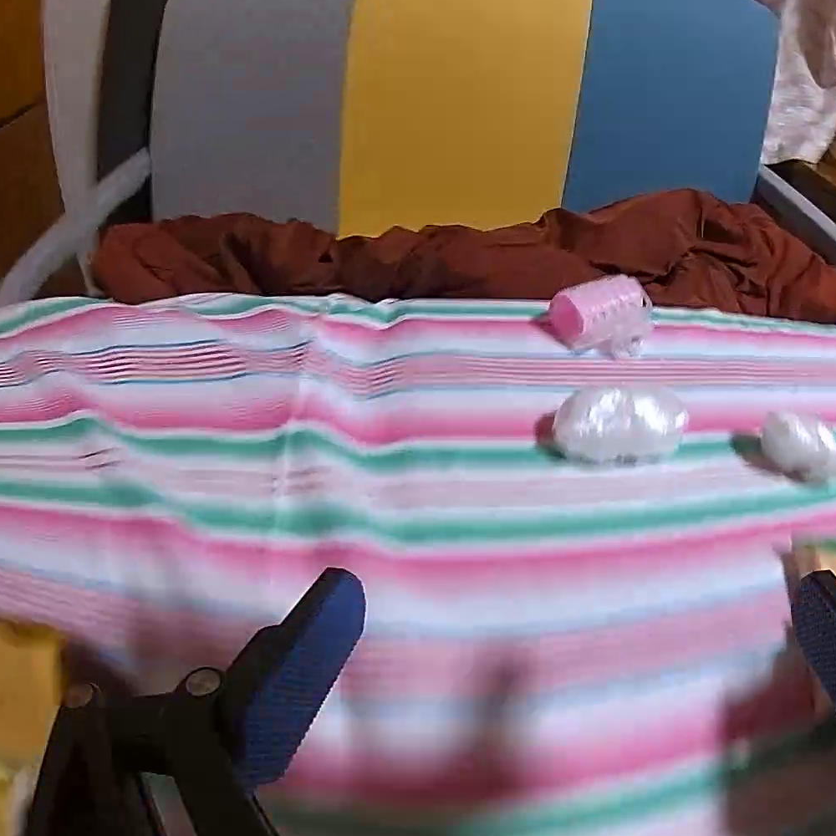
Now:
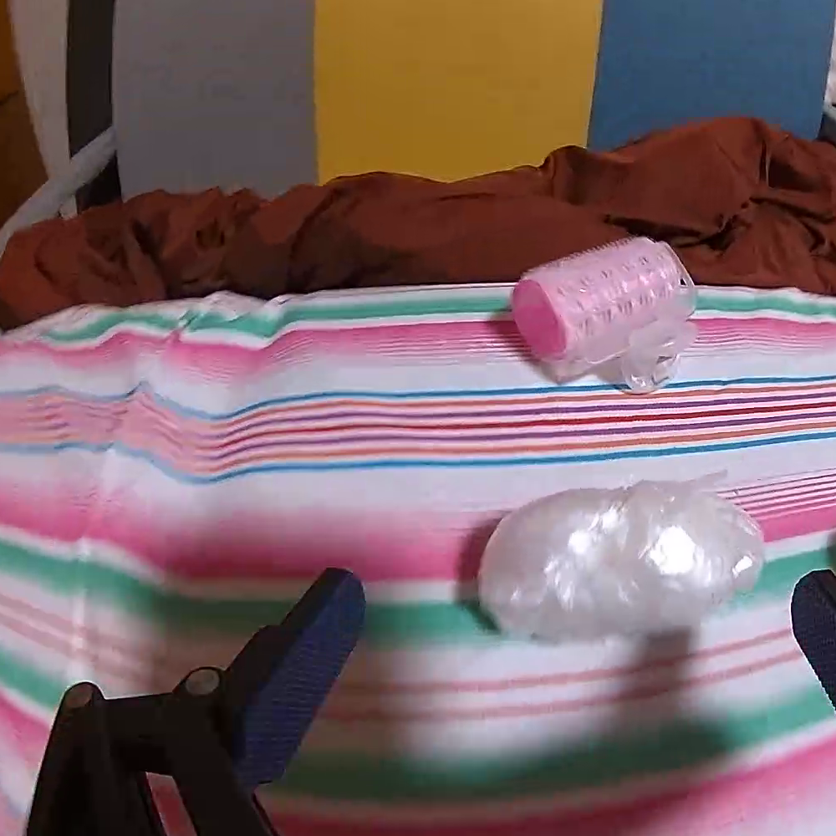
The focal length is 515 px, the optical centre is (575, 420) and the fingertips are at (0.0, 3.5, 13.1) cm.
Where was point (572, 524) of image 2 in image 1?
[601, 396]
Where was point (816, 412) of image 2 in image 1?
[725, 375]
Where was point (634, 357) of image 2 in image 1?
[618, 340]
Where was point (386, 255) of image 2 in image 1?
[464, 279]
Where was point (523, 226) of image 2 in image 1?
[544, 266]
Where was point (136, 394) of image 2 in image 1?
[306, 346]
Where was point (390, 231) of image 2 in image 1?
[468, 264]
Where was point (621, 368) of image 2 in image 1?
[611, 345]
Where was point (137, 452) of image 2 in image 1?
[321, 377]
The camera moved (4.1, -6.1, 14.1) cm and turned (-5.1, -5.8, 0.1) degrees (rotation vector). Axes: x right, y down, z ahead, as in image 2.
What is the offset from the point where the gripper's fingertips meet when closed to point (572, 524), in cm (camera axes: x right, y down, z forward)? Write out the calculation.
Same point in image 1: (601, 396)
Lens distortion: small
Corrected for the turn = (601, 396) rotated by (5.1, 5.8, -0.1) degrees = (654, 349)
Parallax in y = 349 - 524 = -175 px
Pixels from centre = 349 - 420 = -71 px
Depth = (focal length · move down - pixels from centre · move ahead) / parallax = (515 · (-6.1) - (-71) · 14.1) / (-175) = (-3141.5 - (-1001.1)) / (-175) = -2140.4 / (-175) = 12.2 cm
Right of the camera = (x - centre x) · depth / focal length = (572 - 575) · 12.2 / 515 = -0.1 cm
Down from the camera = (y - centre y) · depth / focal length = (524 - 420) · 12.2 / 515 = 2.5 cm
Offset = (right, down, depth) - fingertips = (-0.1, 2.5, 12.2) - (0.0, 3.5, 13.1) = (-0.1, -1.0, -0.9) cm
Between the fingers? maybe
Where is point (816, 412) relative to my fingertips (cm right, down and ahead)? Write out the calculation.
Same point in image 1: (725, 375)
Lens distortion: noticeable, but triangulation still works here
Corrected for the turn = (725, 375) rotated by (5.1, 5.8, -0.1) degrees = (786, 325)
Parallax in y = 325 - 412 = -87 px
Pixels from centre = 325 - 420 = -95 px
Depth = (focal length · move down - pixels from centre · move ahead) / parallax = (515 · (-6.1) - (-95) · 14.1) / (-87) = (-3141.5 - (-1339.5)) / (-87) = -1802 / (-87) = 20.7 cm
Right of the camera ≈ 10.5 cm
Down from the camera ≈ -0.4 cm
Offset = (right, down, depth) - fingertips = (10.5, -0.4, 20.7) - (0.0, 3.5, 13.1) = (10.5, -3.9, 7.6) cm
Between the fingers? no
